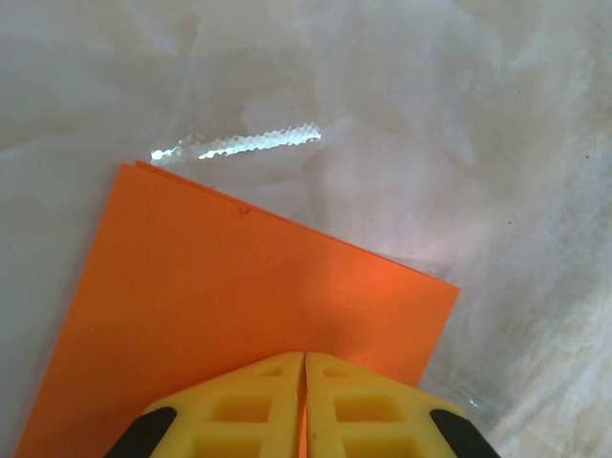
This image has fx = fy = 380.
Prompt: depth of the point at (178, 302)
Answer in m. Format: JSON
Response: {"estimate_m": 0.071}

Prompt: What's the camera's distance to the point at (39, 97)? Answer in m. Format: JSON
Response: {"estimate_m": 0.054}

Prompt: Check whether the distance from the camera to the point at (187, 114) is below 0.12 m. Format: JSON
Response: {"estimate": true}

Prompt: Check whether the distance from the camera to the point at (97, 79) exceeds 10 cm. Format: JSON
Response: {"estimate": false}

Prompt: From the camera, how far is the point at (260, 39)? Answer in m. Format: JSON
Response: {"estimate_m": 0.069}

